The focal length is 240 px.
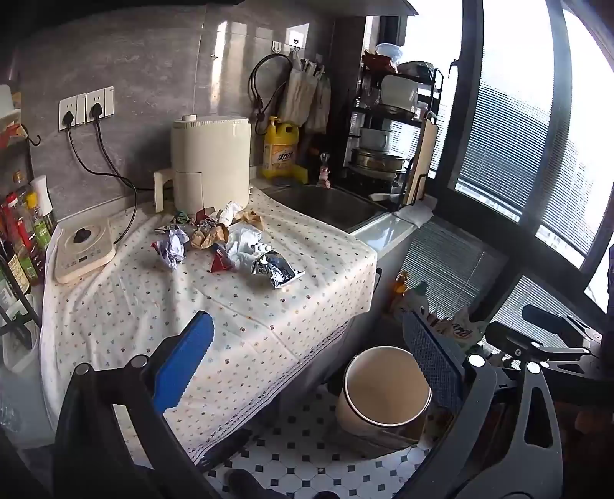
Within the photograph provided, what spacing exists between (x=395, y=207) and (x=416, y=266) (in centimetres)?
40.8

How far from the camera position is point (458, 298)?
3.011 feet

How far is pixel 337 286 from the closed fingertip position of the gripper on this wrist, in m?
0.32

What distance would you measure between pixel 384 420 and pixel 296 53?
4.374 ft

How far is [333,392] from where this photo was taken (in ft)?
3.54

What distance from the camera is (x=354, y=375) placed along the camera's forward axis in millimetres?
620

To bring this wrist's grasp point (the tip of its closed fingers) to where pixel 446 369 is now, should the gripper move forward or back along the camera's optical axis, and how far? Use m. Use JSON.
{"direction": "back", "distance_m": 0.061}

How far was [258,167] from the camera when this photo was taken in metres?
0.87

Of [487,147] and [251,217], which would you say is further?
[487,147]

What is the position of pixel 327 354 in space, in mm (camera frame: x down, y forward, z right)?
(383, 769, 73)

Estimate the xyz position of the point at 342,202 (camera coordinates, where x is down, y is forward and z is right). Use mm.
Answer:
(-166, 873, 137)

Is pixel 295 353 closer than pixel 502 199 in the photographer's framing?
Yes

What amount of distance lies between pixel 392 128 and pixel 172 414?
3.851 feet

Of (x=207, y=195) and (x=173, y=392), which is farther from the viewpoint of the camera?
(x=207, y=195)

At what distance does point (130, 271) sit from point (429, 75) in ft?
3.33

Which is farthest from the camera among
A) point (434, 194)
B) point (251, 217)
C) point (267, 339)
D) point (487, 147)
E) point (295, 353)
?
point (434, 194)

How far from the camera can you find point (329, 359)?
2.700 feet

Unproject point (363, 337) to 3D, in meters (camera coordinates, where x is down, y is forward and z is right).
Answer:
(0.453, 1.090, 0.282)

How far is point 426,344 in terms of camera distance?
3.39 inches

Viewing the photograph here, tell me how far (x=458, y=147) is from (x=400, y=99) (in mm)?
298

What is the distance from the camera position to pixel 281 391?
2.076ft

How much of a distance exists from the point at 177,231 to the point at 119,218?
0.969 ft

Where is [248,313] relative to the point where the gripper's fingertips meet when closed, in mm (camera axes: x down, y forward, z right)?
(72, 223, -91)

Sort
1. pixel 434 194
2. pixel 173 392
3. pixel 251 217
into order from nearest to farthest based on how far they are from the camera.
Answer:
pixel 173 392
pixel 251 217
pixel 434 194

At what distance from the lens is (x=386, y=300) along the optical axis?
1.05 meters

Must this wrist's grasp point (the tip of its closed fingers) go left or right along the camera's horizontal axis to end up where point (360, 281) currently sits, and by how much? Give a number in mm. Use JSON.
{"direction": "right", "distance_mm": 124}

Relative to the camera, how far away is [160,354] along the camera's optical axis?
0.229ft
